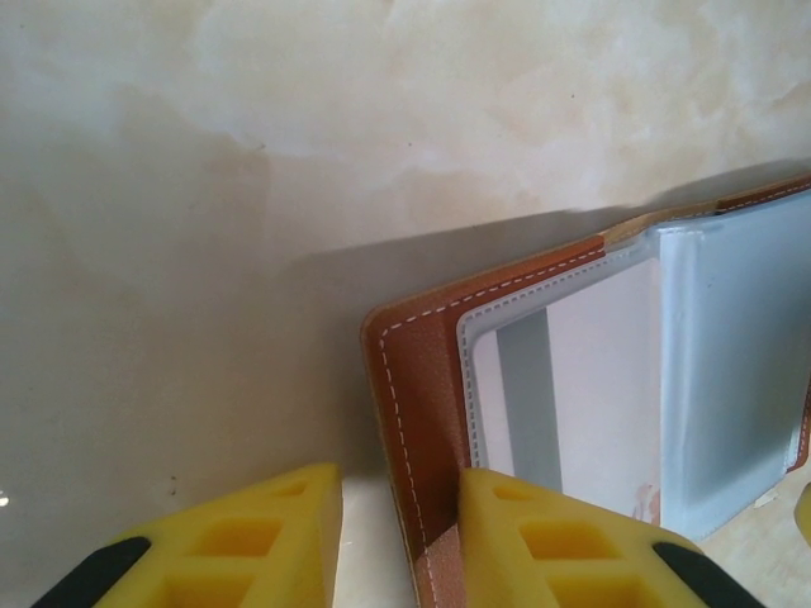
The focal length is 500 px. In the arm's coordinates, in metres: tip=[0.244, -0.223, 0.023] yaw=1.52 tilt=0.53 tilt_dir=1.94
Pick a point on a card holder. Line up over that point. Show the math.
Card holder: pixel (677, 309)
Where the gripper would land: (401, 490)
Error right in the picture ≈ 0.073 m
Error up in the picture ≈ 0.028 m
Picture right, in the arm's axes = (cos(yaw), sin(yaw)) = (cos(1.52), sin(1.52)) = (0.051, 0.999)
Picture up, in the arm's axes = (-sin(yaw), cos(yaw)) = (-0.999, 0.051)
Move = error right * picture right + error up * picture up = 0.073 * (0.051, 0.999) + 0.028 * (-0.999, 0.051) = (-0.024, 0.074) m
New position = tip + move = (0.244, -0.223) + (-0.024, 0.074) = (0.220, -0.149) m
Distance to move = sqrt((-0.024)^2 + 0.074^2) = 0.078 m
Lined up before the move (within 0.02 m)? 0.078 >= 0.02, so no
